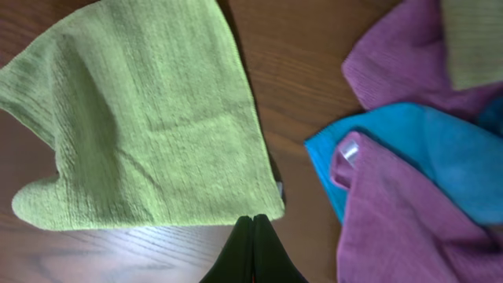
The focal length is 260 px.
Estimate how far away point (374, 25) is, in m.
0.27
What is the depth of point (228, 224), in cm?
31.7
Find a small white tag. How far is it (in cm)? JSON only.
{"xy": [350, 148], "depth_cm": 28.4}
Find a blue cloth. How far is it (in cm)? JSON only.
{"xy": [451, 149], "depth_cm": 27.2}
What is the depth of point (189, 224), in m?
0.32
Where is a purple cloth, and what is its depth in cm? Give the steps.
Position in the image: (394, 66)
Edges: (377, 23), (445, 111)
Size in pixels = sqrt((445 - 377)**2 + (111 - 23)**2) = 111 px
True size ~ 12.1 cm
Depth = focal length * true size / size in pixels = 260 * 12.1 / 111 = 28.3 cm
